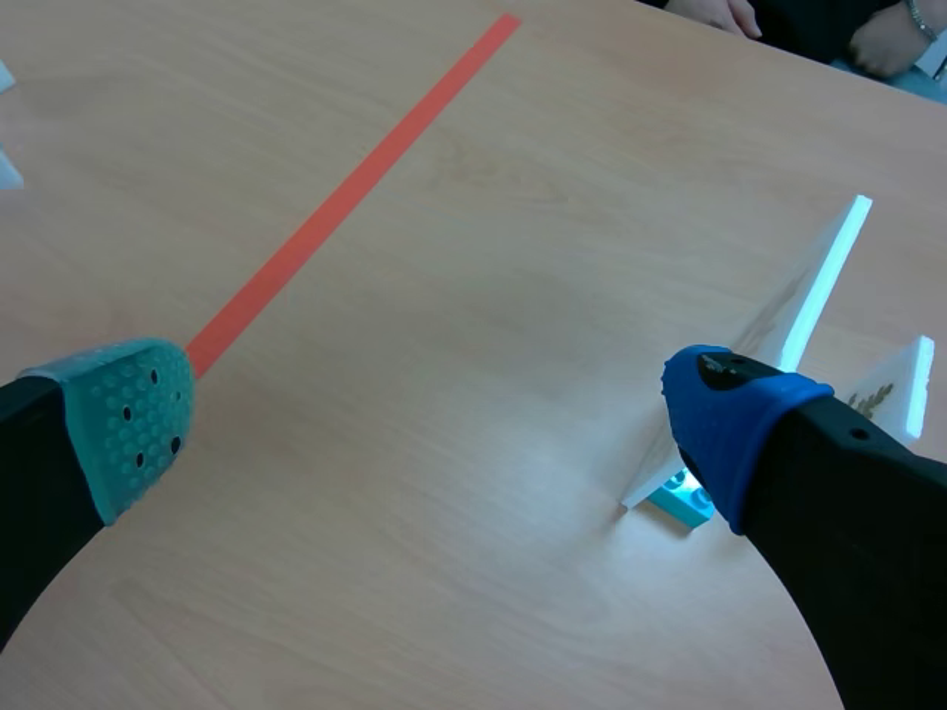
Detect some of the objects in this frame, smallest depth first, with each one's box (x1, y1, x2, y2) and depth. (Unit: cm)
- white card: [623, 195, 872, 507]; 19.8 cm
- white card: [836, 336, 935, 445]; 25.0 cm
- blue toy brick: [648, 469, 715, 528]; 29.3 cm
- red tape strip: [186, 15, 521, 377]; 33.8 cm
- blue toy brick: [0, 146, 24, 189]; 37.4 cm

